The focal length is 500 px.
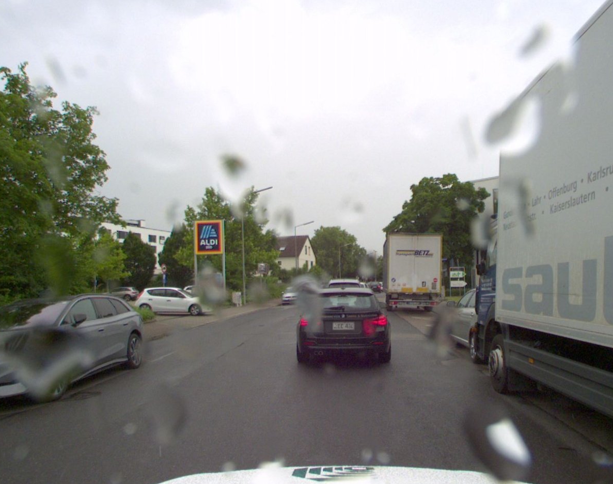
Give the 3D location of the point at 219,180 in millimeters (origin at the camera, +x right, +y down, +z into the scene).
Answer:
(-8367, -5793, 49797)

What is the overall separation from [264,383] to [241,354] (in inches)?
132

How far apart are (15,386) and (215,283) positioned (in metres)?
30.3

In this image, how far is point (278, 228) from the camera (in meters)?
57.3

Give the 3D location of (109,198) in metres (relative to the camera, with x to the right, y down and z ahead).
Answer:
(-7.26, -1.54, 19.09)

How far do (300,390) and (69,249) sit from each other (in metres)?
12.2

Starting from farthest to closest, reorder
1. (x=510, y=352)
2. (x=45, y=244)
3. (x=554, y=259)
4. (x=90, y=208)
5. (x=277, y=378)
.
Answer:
(x=90, y=208), (x=45, y=244), (x=277, y=378), (x=510, y=352), (x=554, y=259)

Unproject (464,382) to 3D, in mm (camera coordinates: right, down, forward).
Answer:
(2436, 2129, 7458)

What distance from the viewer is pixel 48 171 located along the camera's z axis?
1378 cm

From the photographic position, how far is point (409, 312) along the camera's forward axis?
25013mm

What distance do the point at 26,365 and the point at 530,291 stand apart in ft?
20.9

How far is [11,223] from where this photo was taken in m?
13.7

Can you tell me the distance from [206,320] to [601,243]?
69.7ft

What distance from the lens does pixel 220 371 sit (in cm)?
869

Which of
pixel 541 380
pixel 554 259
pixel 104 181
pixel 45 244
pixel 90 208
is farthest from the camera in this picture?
pixel 104 181

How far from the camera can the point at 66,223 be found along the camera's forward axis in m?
19.0

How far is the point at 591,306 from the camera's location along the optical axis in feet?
12.8

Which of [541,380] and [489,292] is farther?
[489,292]

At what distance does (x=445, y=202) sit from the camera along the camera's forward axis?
176ft

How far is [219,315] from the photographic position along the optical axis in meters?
27.0

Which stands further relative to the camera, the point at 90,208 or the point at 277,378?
the point at 90,208

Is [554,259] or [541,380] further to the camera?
[541,380]

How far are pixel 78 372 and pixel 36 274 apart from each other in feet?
28.7
